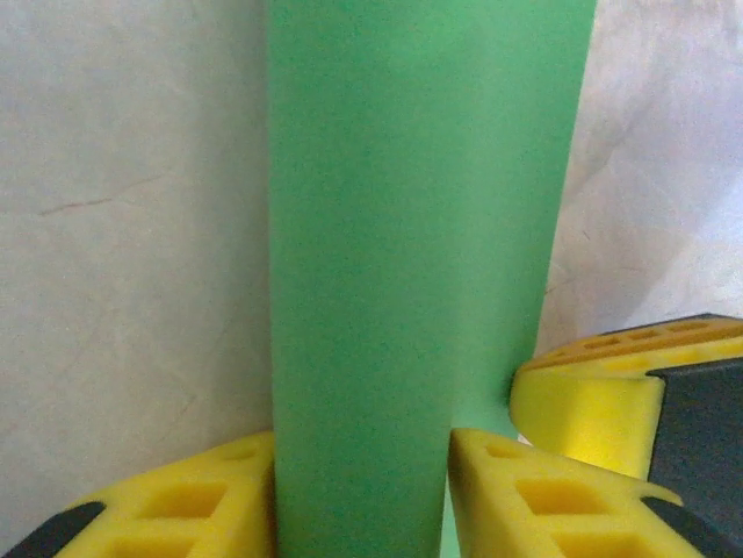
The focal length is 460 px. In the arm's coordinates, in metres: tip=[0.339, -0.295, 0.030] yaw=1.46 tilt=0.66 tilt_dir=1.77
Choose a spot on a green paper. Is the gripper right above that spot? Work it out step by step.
Green paper: pixel (424, 113)
Going straight down, the gripper lands at: (368, 453)
Offset right in the image ≈ -0.007 m, after correcting for the viewing angle (in raw pixels, the point is right of the landing spot)
Offset up in the image ≈ 0.064 m
Image right, in the arm's axes = (cos(yaw), sin(yaw)) = (cos(1.46), sin(1.46)) = (0.111, 0.994)
Image up, in the arm's axes = (-sin(yaw), cos(yaw)) = (-0.994, 0.111)
Move = offset right × image right + offset up × image up = -0.007 × (0.111, 0.994) + 0.064 × (-0.994, 0.111) = (-0.064, 0.000) m
New position = tip + move = (0.339, -0.295) + (-0.064, 0.000) = (0.275, -0.295) m
Length of the move = √((-0.064)² + 0.000²) = 0.064 m
Lined up (within 0.02 m)? 0.064 ≥ 0.02, so no
